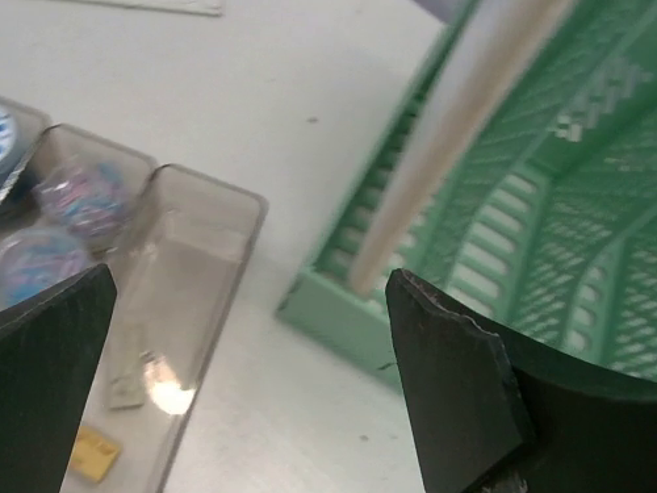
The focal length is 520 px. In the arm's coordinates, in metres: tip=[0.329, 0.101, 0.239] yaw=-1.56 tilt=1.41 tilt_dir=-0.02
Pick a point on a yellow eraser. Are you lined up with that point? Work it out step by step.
Yellow eraser: at (93, 451)
Where the gripper would land if lowered vertically: (195, 413)
Error right in the image ≈ -0.059 m
Error up in the image ≈ -0.026 m
Image right, in the arm's axes = (cos(yaw), sin(yaw)) = (cos(-1.56), sin(-1.56)) = (0.011, -1.000)
Image up, in the arm's axes = (-sin(yaw), cos(yaw)) = (1.000, 0.011)
Move = error right × image right + error up × image up = -0.059 × (0.011, -1.000) + (-0.026) × (1.000, 0.011) = (-0.027, 0.059) m
New position = tip + move = (0.329, 0.101) + (-0.027, 0.059) = (0.302, 0.160) m
Length of the move = √((-0.027)² + 0.059²) = 0.065 m
Lined up (within 0.02 m)? 0.065 ≥ 0.02, so no
